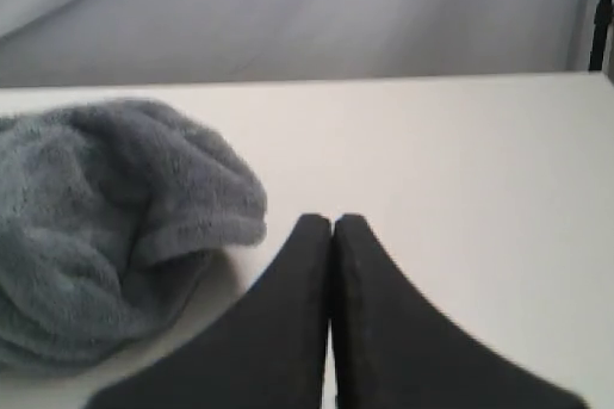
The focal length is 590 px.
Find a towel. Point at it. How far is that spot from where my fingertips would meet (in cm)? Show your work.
Where the fingertips would meet: at (332, 287), depth ≈ 12.0 cm
Towel: at (76, 220), depth ≈ 33.7 cm
Forward = object depth − fingertip depth = 33.7 − 12.0 = 21.7 cm
Right of the fingertips ≈ -14.2 cm
Down from the fingertips ≈ 2.2 cm
Total distance = √(forward² + right² + down²) = √(21.7² + (-14.2)² + 2.2²) = 26.0 cm
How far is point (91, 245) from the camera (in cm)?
33.2
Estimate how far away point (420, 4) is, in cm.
119.0
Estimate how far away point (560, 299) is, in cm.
39.5
